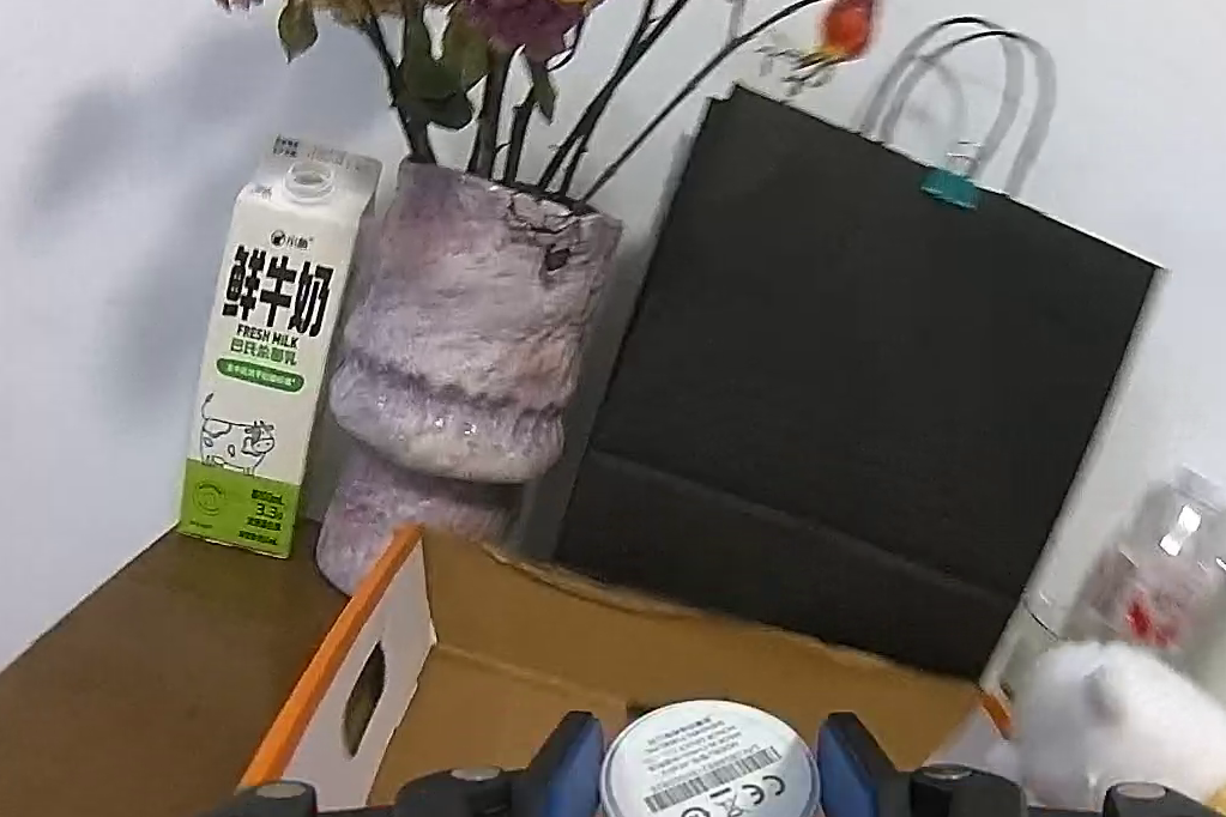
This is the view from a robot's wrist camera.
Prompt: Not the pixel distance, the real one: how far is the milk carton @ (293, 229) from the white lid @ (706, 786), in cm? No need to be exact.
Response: 41 centimetres

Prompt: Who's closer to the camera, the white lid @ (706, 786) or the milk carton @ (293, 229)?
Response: the white lid

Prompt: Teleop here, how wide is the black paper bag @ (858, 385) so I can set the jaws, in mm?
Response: 251 millimetres

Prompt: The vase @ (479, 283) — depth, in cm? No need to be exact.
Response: 41 centimetres

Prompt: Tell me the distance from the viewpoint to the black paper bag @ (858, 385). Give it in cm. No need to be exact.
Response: 46 centimetres

